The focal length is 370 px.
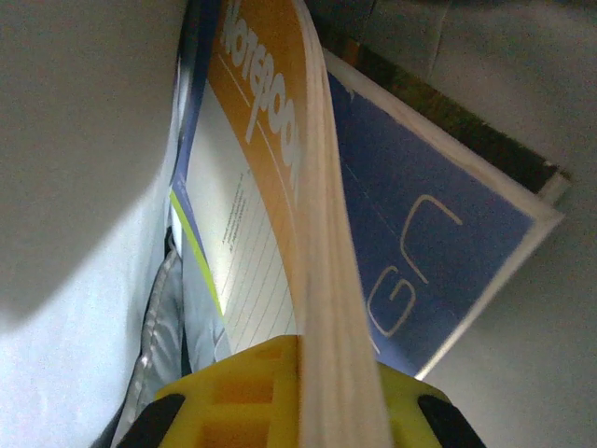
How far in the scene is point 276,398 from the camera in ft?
0.211

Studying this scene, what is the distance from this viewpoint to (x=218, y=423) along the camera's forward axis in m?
0.059

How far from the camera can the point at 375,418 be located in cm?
5.4

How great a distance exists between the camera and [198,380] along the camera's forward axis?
0.069 meters

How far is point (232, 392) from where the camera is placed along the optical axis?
2.81 inches

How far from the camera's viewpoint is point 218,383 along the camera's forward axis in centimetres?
6.9

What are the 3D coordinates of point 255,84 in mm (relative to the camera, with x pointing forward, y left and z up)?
(134, 15, 51)

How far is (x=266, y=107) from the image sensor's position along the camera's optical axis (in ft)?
0.426

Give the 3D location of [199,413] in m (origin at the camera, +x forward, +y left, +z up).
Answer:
(0.059, 0.016, -0.031)

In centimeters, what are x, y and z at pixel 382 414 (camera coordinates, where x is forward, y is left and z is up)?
(5.5, -1.3, -2.9)

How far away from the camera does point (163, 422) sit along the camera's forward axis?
0.185 ft

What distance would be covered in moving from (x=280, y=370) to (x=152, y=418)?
25 millimetres

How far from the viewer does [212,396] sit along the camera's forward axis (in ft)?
0.213
